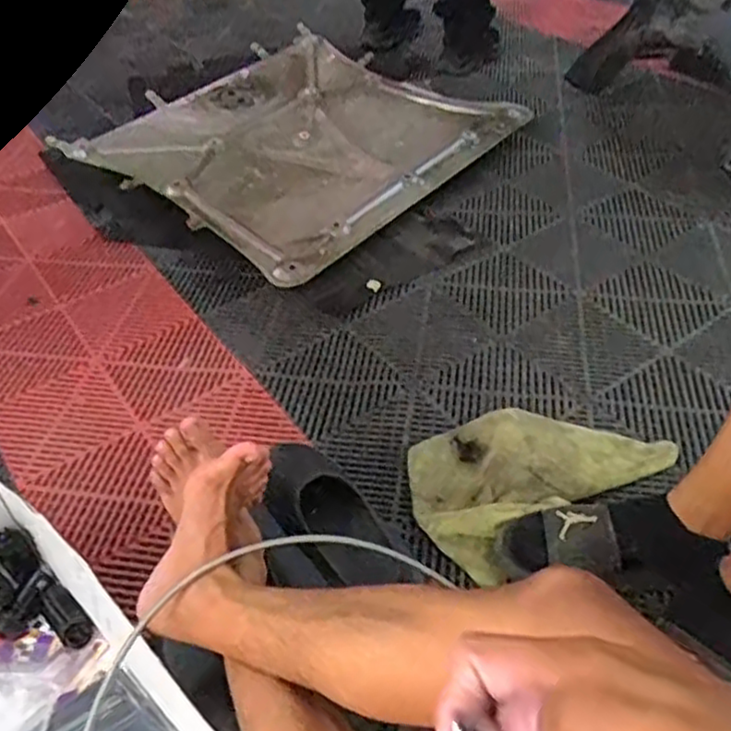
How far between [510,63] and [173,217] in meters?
1.198

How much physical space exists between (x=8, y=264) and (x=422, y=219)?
89.6 cm

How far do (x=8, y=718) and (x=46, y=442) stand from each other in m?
0.445

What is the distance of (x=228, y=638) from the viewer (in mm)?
680

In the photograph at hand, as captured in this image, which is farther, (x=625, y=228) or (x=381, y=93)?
(x=381, y=93)

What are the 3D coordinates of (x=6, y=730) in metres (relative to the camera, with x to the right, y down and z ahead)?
(-0.396, 0.403, 0.792)

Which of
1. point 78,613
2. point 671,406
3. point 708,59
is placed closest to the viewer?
point 78,613

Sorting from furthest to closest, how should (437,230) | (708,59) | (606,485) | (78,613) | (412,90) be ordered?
(412,90)
(708,59)
(437,230)
(606,485)
(78,613)

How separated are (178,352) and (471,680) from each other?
1.128 metres

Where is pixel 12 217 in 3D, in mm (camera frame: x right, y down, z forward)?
(-816, -342, 1658)

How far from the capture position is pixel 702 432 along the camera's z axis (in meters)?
1.116

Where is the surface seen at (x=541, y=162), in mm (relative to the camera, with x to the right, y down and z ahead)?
(408, -470, 1665)

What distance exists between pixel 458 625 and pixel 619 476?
0.557 metres

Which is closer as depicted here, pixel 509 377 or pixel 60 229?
pixel 509 377

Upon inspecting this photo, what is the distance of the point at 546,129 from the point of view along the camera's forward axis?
183.5 cm

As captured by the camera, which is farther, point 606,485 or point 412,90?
point 412,90

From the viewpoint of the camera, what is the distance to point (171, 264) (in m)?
1.468

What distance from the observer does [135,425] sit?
1159mm

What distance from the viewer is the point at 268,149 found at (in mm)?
1750

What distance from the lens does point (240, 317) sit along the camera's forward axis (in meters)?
1.349

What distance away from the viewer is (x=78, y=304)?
1.405 meters

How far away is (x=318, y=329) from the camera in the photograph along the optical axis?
1.317 m

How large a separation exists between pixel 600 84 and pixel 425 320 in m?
1.197
